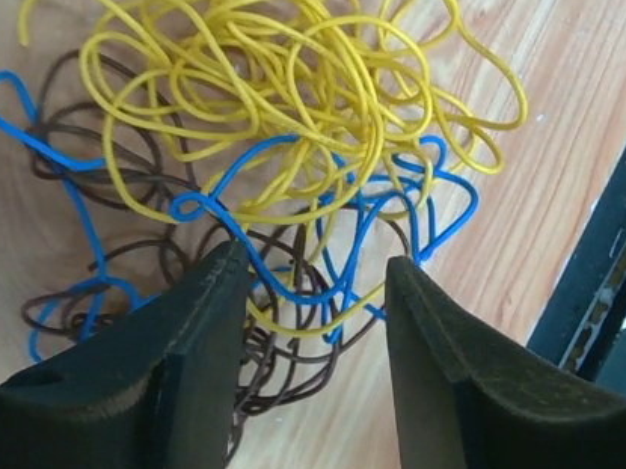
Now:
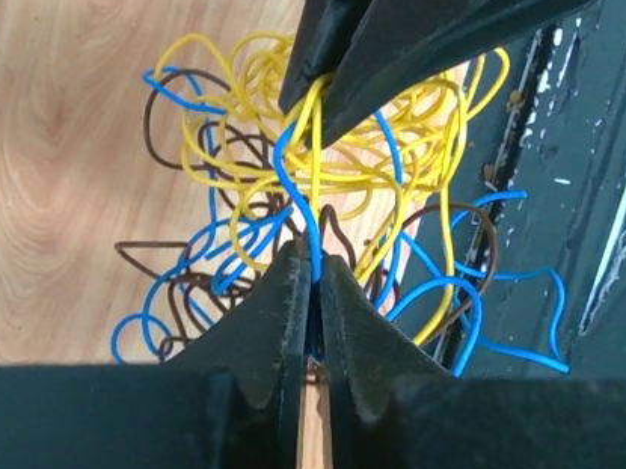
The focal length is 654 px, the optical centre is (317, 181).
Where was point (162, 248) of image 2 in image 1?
hidden
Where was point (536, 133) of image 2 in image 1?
out of view
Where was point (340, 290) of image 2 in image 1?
on the gripper
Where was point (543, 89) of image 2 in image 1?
out of view
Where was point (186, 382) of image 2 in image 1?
on the gripper
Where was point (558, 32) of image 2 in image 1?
out of view
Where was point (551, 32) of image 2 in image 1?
out of view
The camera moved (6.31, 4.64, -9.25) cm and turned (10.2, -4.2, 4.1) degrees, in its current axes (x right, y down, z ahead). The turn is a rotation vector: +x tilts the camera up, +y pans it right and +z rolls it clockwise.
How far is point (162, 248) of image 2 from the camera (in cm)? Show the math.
Match in image 1: hidden, so can't triangulate
Depth by eye ≈ 29.3 cm
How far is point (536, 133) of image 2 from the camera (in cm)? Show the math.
Match in image 1: out of view, so can't triangulate
Depth by eye ≈ 32.4 cm
